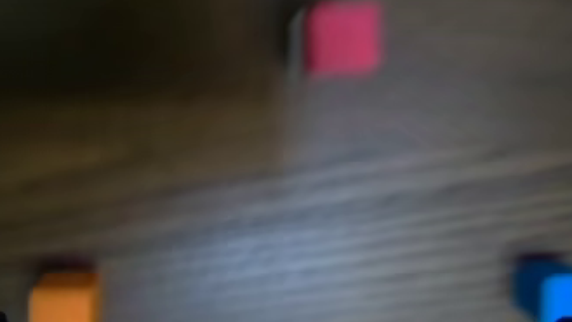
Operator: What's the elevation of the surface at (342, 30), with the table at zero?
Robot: Its height is 5.8 cm.
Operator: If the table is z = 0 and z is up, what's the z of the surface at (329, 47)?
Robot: Its height is 5.7 cm.
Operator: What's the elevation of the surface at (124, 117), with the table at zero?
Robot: It's 0.0 cm up.
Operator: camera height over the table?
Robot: It's 27.5 cm up.
